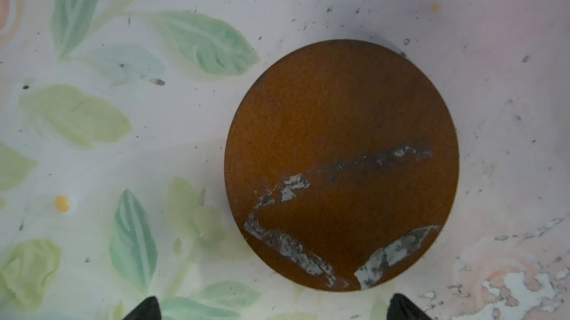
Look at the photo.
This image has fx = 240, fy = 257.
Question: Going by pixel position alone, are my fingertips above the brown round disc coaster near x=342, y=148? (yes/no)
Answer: no

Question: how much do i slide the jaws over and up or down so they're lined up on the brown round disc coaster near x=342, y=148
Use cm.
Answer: 3.2 cm right, 4.1 cm up

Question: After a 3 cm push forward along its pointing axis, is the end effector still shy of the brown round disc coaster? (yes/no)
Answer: yes

